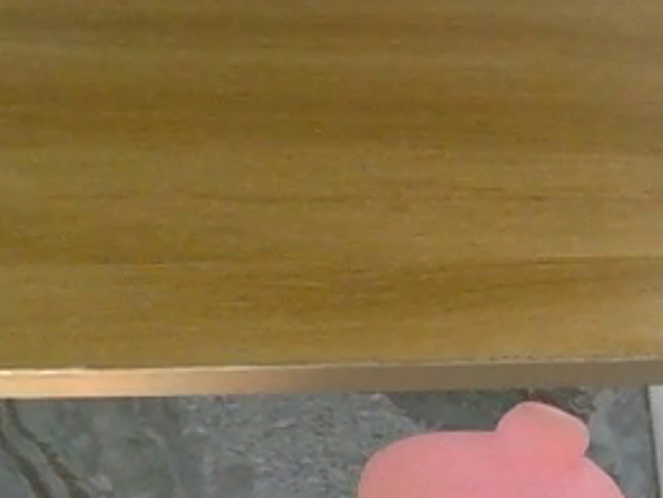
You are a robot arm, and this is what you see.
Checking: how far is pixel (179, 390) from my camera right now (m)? approximately 0.154 metres
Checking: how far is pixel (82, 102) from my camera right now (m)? approximately 0.174 metres
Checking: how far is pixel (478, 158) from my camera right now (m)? approximately 0.163 metres
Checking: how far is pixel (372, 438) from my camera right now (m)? approximately 0.309 metres
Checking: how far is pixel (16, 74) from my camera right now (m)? approximately 0.178 metres
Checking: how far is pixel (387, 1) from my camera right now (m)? approximately 0.181 metres
